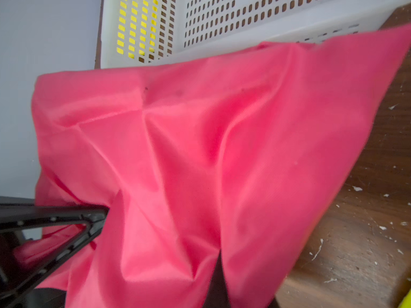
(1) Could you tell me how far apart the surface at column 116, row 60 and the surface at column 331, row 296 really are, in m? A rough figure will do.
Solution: Approximately 0.39 m
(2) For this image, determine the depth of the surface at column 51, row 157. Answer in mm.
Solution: Approximately 148 mm
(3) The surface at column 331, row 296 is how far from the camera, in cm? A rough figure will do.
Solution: Approximately 17 cm
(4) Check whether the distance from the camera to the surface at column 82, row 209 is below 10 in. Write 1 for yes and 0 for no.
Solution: 1
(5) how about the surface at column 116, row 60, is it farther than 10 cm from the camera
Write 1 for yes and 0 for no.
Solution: 1
